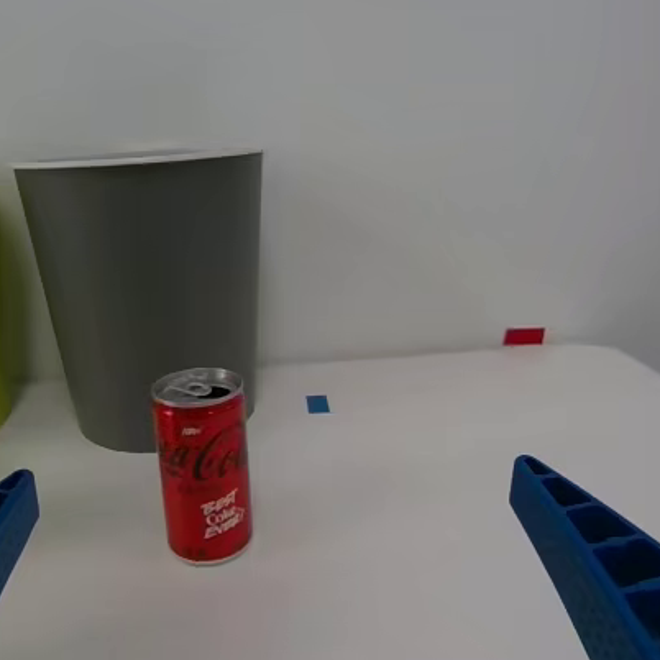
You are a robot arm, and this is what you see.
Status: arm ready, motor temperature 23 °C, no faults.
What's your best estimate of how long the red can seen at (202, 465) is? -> ~11.4 cm
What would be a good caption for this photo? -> A red Coca-Cola can stands in front of a gray bin on a white table.
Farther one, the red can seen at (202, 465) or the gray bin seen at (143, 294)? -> the gray bin
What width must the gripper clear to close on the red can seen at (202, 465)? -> ~5.0 cm
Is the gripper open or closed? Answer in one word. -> Open
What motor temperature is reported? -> 23 °C
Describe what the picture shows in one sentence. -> Between two blue gripper fingers, a white surface holds an opened red soda can and a gray bin, with small blue and red patches nearby.
